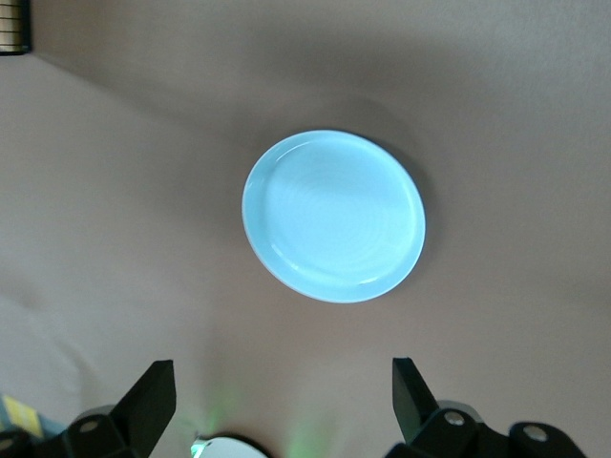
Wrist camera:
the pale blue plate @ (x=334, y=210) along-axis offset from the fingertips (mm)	216
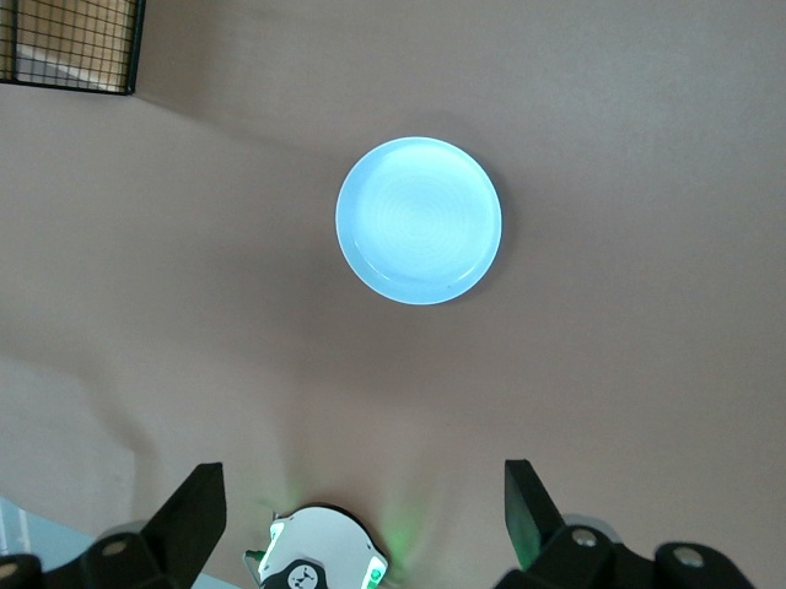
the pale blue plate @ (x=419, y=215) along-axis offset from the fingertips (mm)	378
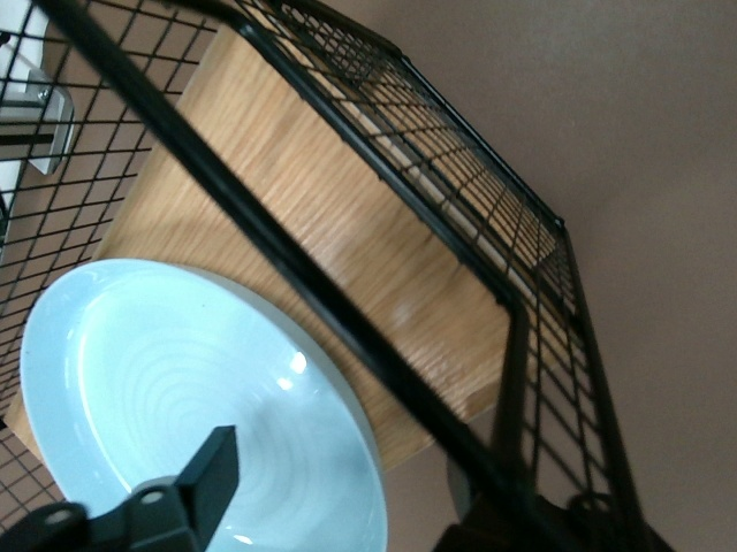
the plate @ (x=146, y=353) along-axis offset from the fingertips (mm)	33
